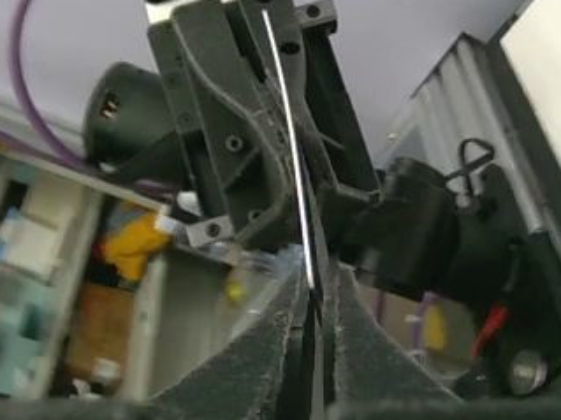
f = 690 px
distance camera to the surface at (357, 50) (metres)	0.711
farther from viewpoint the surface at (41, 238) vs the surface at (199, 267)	surface at (199, 267)
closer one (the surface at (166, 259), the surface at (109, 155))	surface at (109, 155)
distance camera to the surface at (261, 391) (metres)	0.083
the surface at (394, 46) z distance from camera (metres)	0.707
